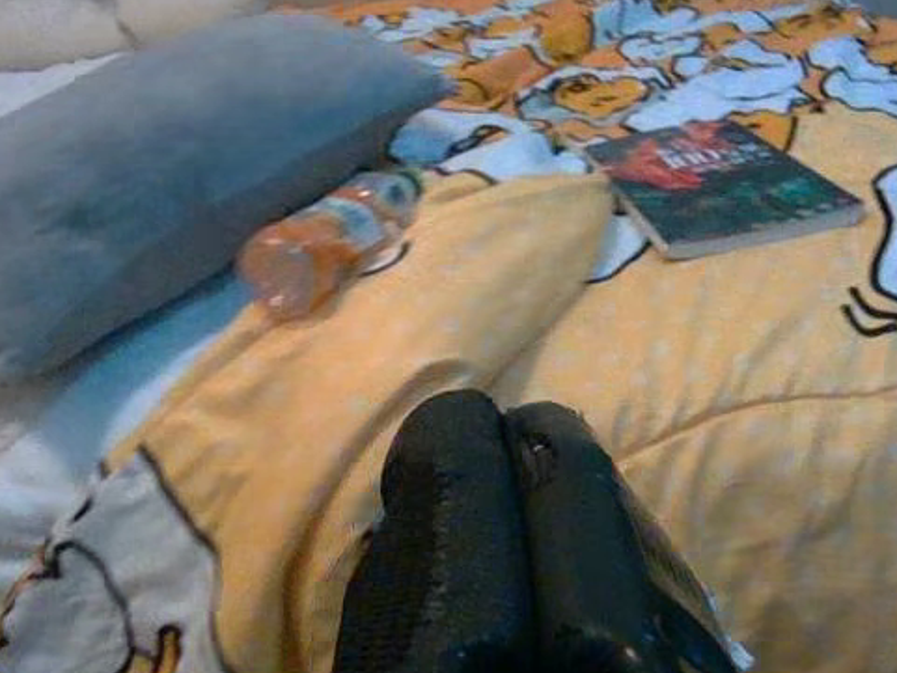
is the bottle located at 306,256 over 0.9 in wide yes
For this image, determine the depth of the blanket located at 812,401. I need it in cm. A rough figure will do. 42 cm
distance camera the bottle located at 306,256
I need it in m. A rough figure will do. 0.46 m
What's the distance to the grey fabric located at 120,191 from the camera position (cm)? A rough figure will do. 49 cm
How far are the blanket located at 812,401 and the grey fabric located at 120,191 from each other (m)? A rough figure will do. 0.44 m
